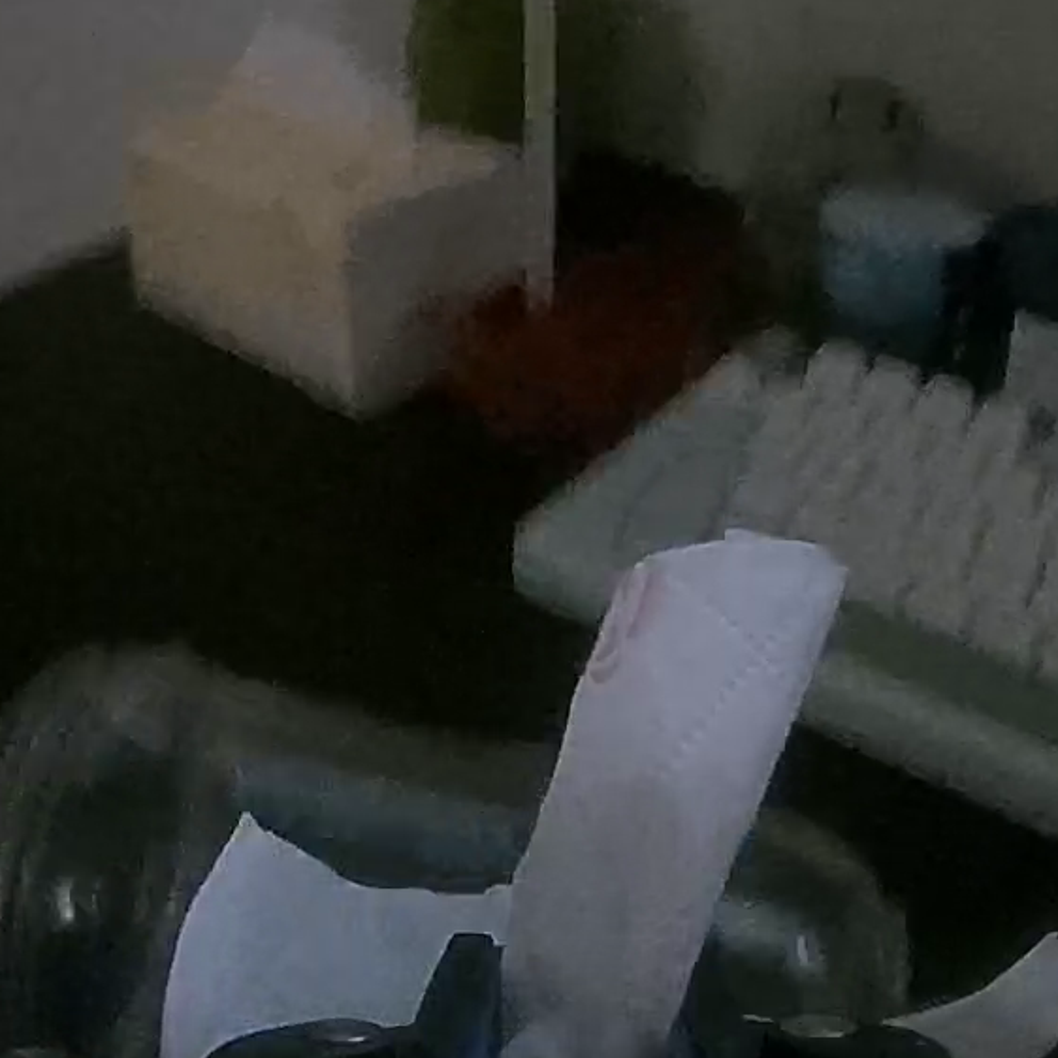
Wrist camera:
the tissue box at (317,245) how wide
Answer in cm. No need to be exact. 10
